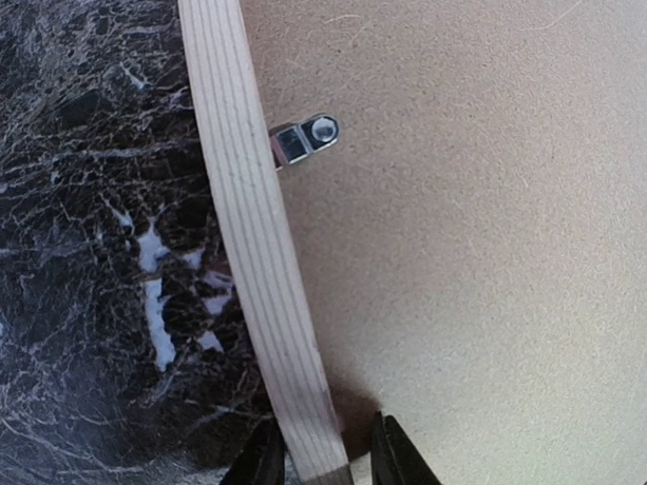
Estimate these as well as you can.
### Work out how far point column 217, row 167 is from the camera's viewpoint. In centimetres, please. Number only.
8.0

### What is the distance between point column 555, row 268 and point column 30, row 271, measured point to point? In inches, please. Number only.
6.5

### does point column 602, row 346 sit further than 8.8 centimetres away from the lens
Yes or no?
Yes

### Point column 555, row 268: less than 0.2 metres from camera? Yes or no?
Yes

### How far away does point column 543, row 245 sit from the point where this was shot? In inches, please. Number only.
4.1

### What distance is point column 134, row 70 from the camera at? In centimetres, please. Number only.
8.2

